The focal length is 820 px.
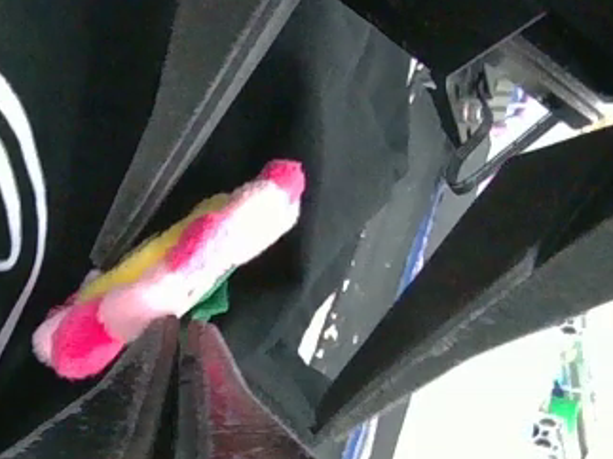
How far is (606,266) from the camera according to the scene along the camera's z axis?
133 mm

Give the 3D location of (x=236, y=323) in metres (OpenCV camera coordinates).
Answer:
(-0.021, 0.027, 0.237)

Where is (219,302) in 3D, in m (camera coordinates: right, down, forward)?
(-0.019, 0.016, 0.176)

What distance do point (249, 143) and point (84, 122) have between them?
6.3 centimetres

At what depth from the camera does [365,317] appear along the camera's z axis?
36.8 centimetres

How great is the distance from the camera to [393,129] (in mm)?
345

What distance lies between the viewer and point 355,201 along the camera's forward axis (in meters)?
0.30

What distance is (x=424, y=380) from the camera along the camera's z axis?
0.517 ft

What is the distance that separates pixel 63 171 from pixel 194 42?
6.2 centimetres

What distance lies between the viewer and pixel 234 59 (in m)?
0.13

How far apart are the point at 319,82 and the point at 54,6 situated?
0.11 m

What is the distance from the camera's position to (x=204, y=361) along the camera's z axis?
11.6 cm

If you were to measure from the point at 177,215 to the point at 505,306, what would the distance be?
9.3cm

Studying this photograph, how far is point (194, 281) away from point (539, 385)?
26.91 inches

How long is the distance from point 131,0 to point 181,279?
7.9cm

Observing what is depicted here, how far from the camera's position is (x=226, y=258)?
154 mm

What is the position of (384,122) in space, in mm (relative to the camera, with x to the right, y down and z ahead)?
(30, -43, 335)

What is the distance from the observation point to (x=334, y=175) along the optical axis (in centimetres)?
28.6
